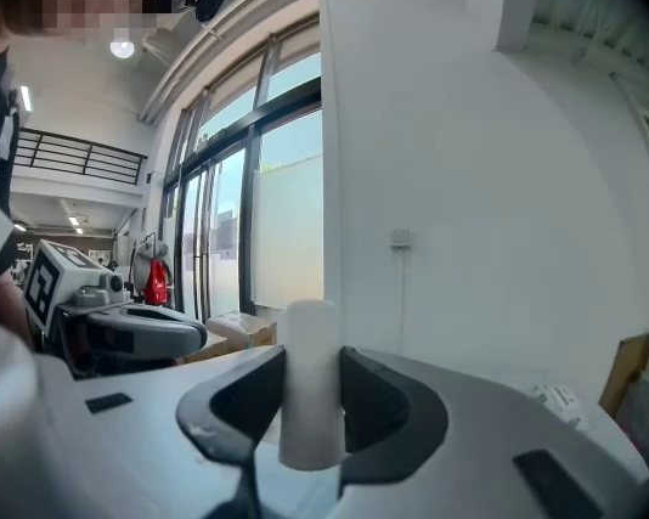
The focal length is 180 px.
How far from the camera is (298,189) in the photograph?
1.42 m

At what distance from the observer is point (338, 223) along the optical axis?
2.973 feet

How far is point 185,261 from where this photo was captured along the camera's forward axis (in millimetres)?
2160

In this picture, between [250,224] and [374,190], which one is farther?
[250,224]

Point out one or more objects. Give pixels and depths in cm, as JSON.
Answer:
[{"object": "white cylinder", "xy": [311, 381], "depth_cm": 9.2}]

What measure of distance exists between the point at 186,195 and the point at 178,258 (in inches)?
37.26

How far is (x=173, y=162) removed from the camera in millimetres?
2645

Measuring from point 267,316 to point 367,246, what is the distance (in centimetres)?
114.8

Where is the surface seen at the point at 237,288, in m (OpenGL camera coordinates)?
(-0.850, -0.284, -1.675)

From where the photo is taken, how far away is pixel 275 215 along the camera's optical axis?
1519 mm

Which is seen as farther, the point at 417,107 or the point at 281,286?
the point at 281,286

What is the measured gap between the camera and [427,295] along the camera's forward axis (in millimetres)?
741

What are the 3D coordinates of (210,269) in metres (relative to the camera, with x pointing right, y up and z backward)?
(-1.297, -0.107, -1.886)

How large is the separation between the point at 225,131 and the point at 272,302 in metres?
2.02

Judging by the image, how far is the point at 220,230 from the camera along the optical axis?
1.82 m

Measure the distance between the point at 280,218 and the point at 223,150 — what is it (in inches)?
53.47

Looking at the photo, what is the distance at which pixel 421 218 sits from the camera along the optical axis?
2.496 ft

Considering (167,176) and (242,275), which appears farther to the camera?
(167,176)
